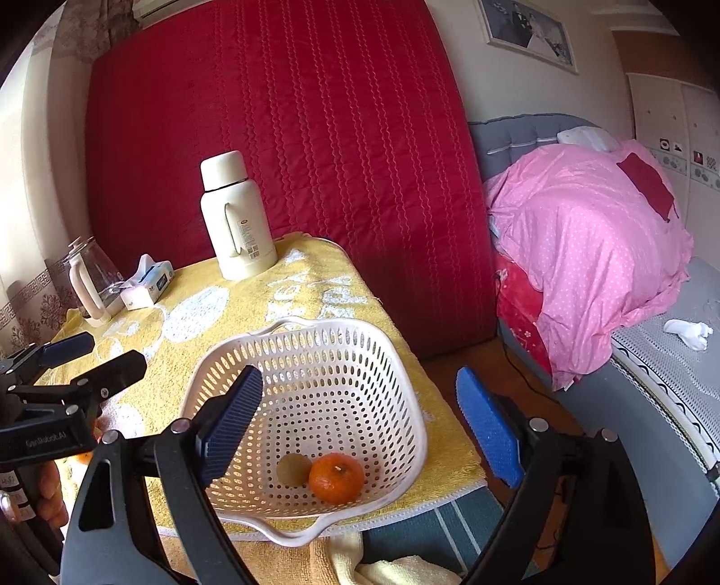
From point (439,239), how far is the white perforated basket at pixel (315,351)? The distance from point (439,239) to the white perforated basket at pixel (315,351) is 94.6cm.
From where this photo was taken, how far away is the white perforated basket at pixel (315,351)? The scene depth at the white perforated basket at pixel (315,351) is 24.9cm.
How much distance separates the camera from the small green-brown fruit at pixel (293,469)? The small green-brown fruit at pixel (293,469) sits 17.3cm from the camera.
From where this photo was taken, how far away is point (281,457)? The depth of point (281,457) is 20.1cm.
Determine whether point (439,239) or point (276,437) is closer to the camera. Comparing point (439,239) and point (276,437), the smaller distance from the camera belongs to point (276,437).
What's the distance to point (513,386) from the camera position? The range from the camera to point (513,386) is 97.5cm.
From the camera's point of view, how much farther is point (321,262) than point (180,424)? The range offset of point (321,262) beyond point (180,424) is 46.5cm.
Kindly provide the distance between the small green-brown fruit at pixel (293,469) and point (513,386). Going straight from the small green-brown fruit at pixel (293,469) to point (513,386) covers 109.3cm.
